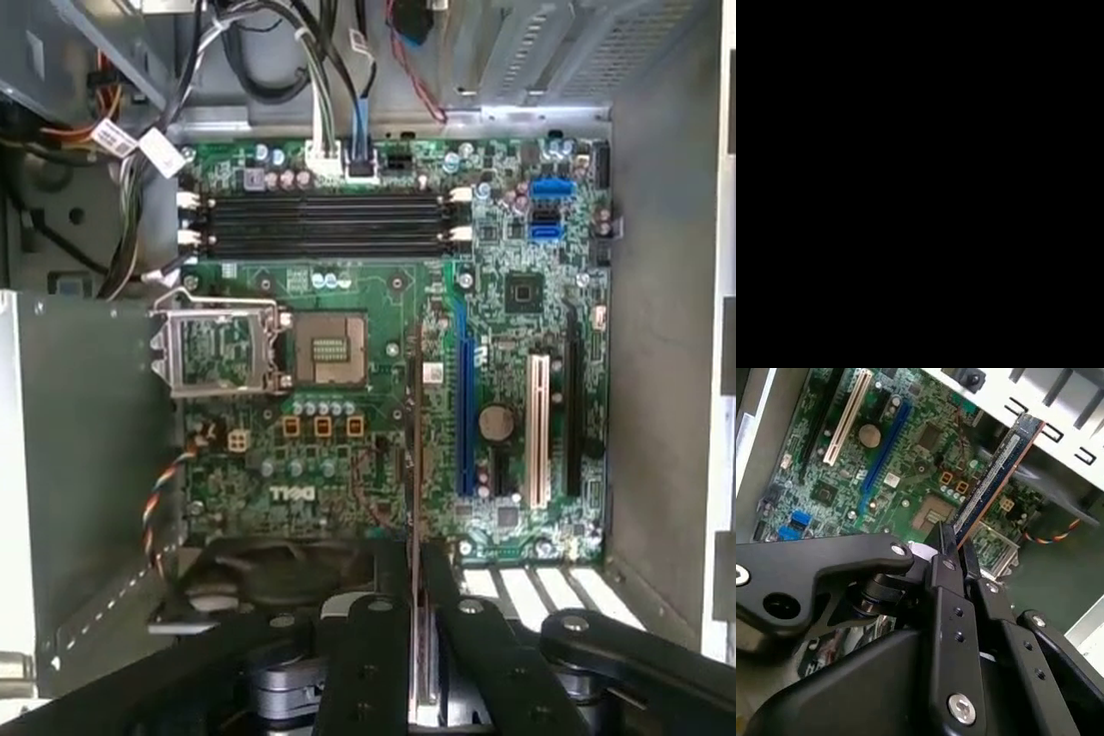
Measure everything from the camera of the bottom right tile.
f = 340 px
When you look at this photo, can you tell me which of the two, point (1095, 557) or the ram at (1000, 476), is positioned farther away from the camera that took it? Point (1095, 557)
ok so point (795, 680) and point (1006, 508), which one is further away from the camera in this shot Point (1006, 508)
which one is more distant point (1082, 595) or point (850, 574) Point (1082, 595)
Depth to point (844, 420), please. Approximately 0.300m
the depth at point (1100, 507)? Approximately 0.205m
Can you measure point (1095, 557) to the ram at (1000, 476)? Approximately 0.159m
Please determine how far apart point (844, 420) and point (1100, 507) are. Approximately 0.219m
